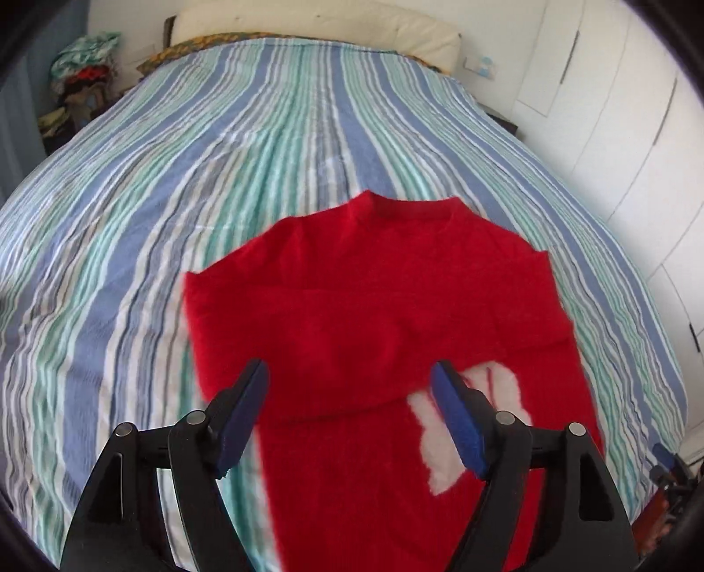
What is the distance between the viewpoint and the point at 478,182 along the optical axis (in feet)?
1.434

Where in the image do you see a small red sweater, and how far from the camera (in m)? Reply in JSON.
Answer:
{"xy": [369, 308], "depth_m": 0.236}

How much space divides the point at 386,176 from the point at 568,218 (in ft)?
1.480

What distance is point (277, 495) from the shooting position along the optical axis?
13.4 centimetres

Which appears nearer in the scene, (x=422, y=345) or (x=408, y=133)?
(x=422, y=345)

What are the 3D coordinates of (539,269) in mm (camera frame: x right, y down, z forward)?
(258, -29, 298)

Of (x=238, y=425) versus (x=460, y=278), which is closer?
(x=238, y=425)

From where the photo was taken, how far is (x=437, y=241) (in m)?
0.304

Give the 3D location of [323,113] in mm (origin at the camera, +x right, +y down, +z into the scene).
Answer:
(-65, -481, 622)

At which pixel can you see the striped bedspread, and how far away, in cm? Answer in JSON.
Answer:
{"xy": [272, 145], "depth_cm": 41.0}

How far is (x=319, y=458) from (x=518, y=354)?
8.19 inches

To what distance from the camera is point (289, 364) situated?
18.9 cm

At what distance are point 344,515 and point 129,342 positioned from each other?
0.216 meters

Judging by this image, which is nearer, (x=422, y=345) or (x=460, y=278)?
(x=422, y=345)

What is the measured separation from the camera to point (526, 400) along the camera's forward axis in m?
0.198

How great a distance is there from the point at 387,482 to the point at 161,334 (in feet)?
0.688

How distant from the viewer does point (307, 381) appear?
0.186 meters

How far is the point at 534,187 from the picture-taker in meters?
0.508

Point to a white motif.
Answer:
(444, 435)

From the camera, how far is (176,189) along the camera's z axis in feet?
0.994
